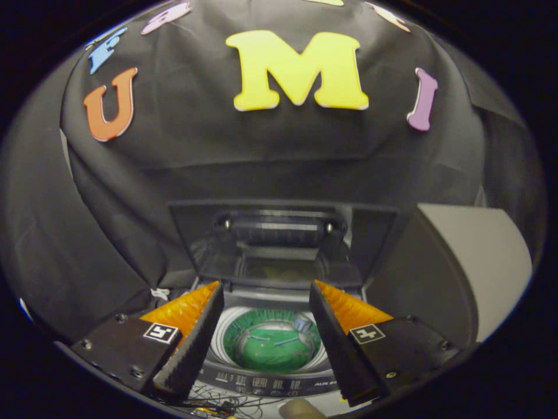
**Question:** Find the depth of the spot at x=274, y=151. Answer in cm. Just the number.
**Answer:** 48.8

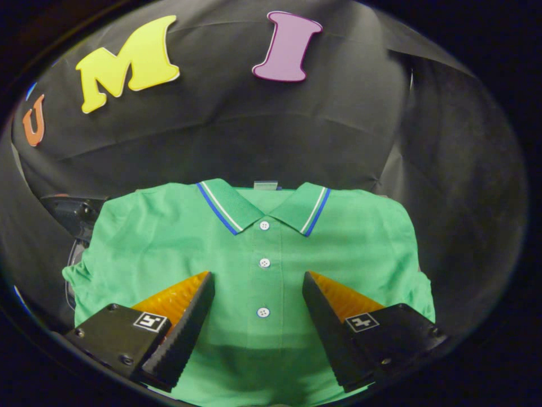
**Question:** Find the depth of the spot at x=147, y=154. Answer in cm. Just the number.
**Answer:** 44.3

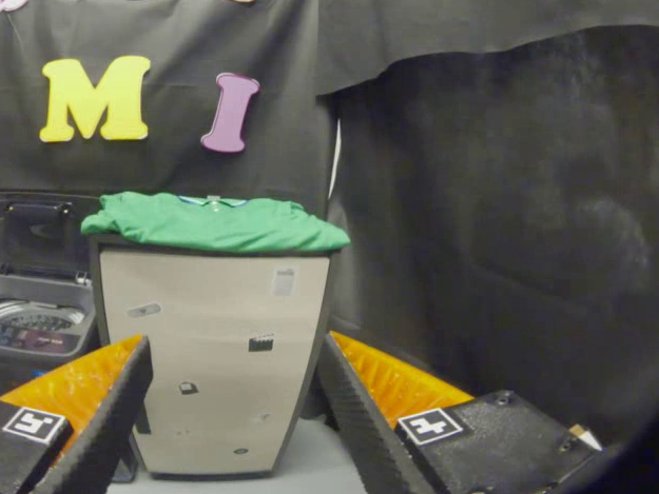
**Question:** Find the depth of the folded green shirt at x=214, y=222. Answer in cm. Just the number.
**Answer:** 51.3

